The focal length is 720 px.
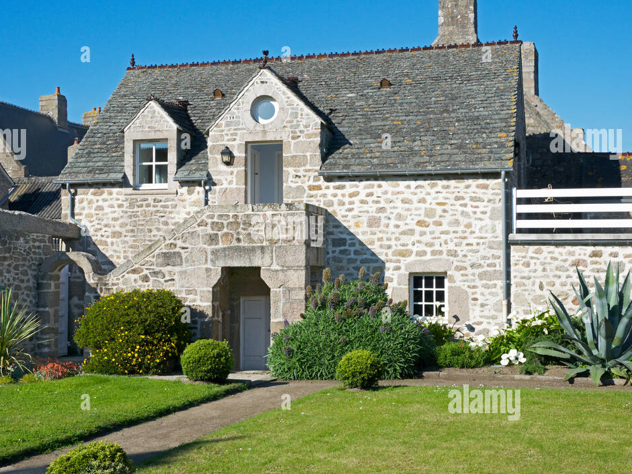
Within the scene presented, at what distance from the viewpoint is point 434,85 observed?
58.7ft

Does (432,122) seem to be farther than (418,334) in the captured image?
Yes

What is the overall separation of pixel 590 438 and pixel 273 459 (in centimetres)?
353

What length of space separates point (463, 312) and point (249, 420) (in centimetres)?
753

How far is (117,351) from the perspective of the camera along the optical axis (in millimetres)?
12931

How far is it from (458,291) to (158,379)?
22.1 feet

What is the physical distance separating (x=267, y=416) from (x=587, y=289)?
22.1 feet

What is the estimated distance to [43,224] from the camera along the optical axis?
15747 millimetres

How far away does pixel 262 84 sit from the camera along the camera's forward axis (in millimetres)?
16802

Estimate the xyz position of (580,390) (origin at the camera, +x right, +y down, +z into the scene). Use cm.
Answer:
(396, 230, 1091)

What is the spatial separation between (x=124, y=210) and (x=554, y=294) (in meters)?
10.2

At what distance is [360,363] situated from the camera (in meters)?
11.2

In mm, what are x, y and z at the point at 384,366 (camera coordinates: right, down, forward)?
(1191, 2247, 12501)

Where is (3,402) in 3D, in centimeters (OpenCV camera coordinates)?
(-433, 229, 976)

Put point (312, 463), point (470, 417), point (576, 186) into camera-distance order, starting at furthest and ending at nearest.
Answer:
point (576, 186) > point (470, 417) > point (312, 463)

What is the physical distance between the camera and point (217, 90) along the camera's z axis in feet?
63.2

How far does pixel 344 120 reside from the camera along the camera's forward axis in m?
17.5

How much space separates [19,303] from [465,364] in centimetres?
907

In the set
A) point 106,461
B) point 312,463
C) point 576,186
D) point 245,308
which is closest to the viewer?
point 106,461

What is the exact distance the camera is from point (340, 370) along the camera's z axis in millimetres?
11393

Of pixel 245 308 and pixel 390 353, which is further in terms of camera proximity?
pixel 245 308

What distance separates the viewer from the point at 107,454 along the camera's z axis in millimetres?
5540

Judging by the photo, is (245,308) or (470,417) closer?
(470,417)
